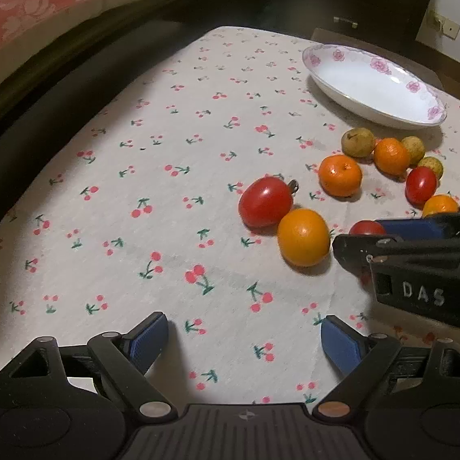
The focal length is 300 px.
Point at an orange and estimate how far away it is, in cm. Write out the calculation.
Position in the image: (340, 174)
Edges: (336, 154), (344, 197)
Size in the image = sqrt((344 - 336)^2 + (197 - 154)^2) = 44 px
Actual size: about 3.3 cm
Distance from the camera = focal length * actual size / size in the image = 300 * 3.3 / 44 = 22.5 cm
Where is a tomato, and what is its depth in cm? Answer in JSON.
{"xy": [421, 182], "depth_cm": 21.9}
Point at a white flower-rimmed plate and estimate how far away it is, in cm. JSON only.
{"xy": [367, 84], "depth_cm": 33.1}
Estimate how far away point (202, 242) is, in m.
0.193
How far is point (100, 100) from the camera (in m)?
0.261
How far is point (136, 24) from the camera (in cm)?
27.1
